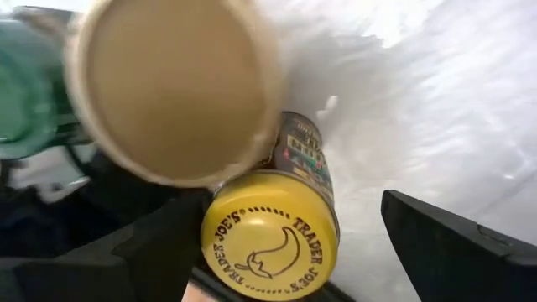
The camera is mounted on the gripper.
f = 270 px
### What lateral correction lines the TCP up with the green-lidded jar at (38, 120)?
0.085 metres left

